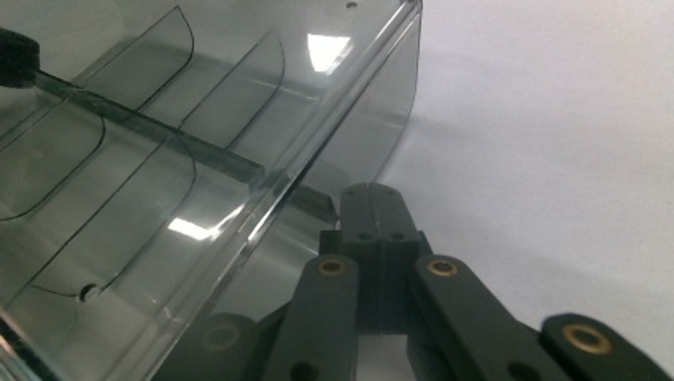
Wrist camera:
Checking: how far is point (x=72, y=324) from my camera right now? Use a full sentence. Along the camera's viewing axis, point (x=72, y=324) is 0.113 m out.
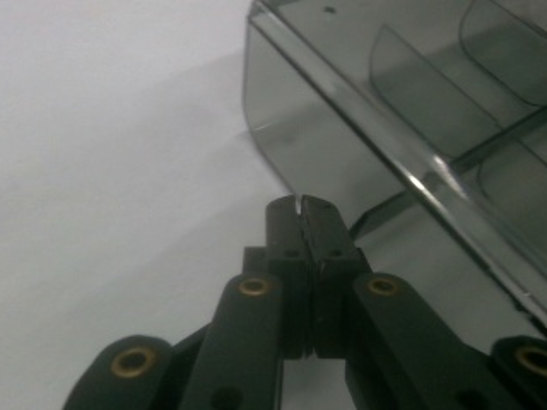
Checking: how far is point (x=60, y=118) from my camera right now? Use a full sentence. Along the camera's viewing axis, point (x=60, y=118) is 0.131 m out.
